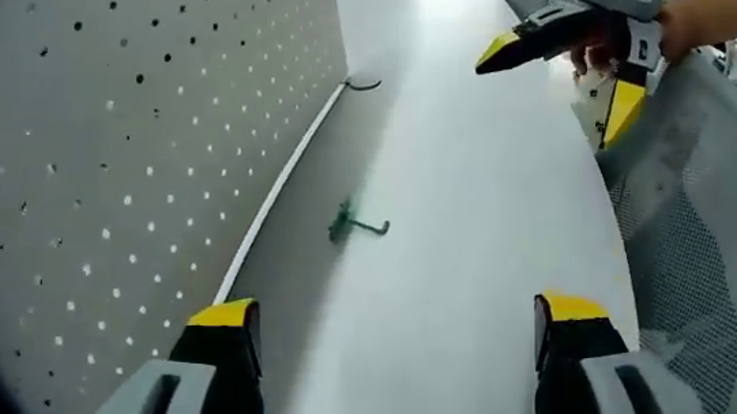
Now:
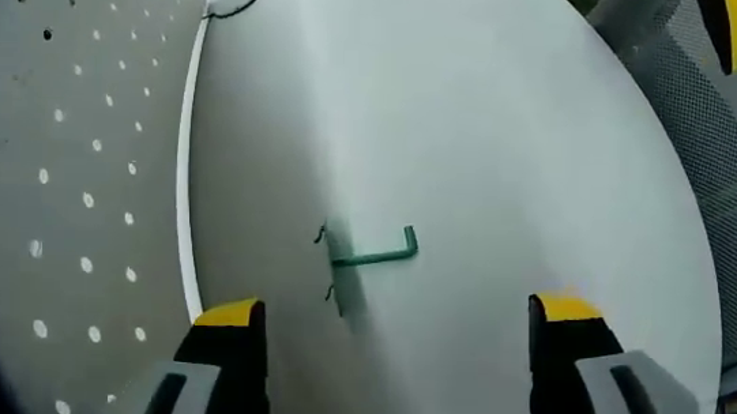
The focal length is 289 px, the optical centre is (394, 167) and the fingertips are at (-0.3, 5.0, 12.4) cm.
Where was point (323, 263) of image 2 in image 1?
[338, 215]
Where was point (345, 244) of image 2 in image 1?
[354, 212]
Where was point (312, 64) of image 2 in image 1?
[388, 137]
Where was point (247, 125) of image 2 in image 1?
[338, 152]
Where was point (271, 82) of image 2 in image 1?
[362, 138]
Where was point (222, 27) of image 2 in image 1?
[350, 96]
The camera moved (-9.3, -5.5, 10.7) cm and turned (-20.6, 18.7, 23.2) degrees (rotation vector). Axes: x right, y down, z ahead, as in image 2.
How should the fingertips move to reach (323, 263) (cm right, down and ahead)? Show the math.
Same point in image 1: (338, 215)
Lens distortion: small
Corrected for the turn = (338, 215) rotated by (20.6, -18.7, -23.2) degrees = (238, 153)
Disparity in y = 153 - 263 = -110 px
Pixels from centre = 153 - 167 = -14 px
Depth = (focal length * move down - pixels from centre * move ahead) / disparity = (289 * (-5.5) - (-14) * 10.7) / (-110) = (-1589.5 - (-149.8)) / (-110) = -1439.7 / (-110) = 13.1 cm
Right of the camera: about -3.4 cm
Down from the camera: about 4.6 cm
From the fingertips = (right, down, depth) - fingertips = (-3.4, 4.6, 13.1) - (-0.3, 5.0, 12.4) = (-3.1, -0.4, 0.7) cm
Between the fingers? maybe
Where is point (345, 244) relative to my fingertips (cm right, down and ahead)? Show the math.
Same point in image 1: (354, 212)
Lens distortion: small
Corrected for the turn = (354, 212) rotated by (20.6, -18.7, -23.2) degrees = (253, 142)
Disparity in y = 142 - 244 = -102 px
Pixels from centre = 142 - 167 = -25 px
Depth = (focal length * move down - pixels from centre * move ahead) / disparity = (289 * (-5.5) - (-25) * 10.7) / (-102) = (-1589.5 - (-267.5)) / (-102) = -1322 / (-102) = 13.0 cm
Right of the camera = (x - centre x) * depth / focal length = (345 - 394) * 13.0 / 289 = -2.2 cm
Down from the camera = (y - centre y) * depth / focal length = (244 - 167) * 13.0 / 289 = 3.5 cm
From the fingertips = (right, down, depth) - fingertips = (-2.2, 3.5, 13.0) - (-0.3, 5.0, 12.4) = (-1.9, -1.5, 0.6) cm
Between the fingers? maybe
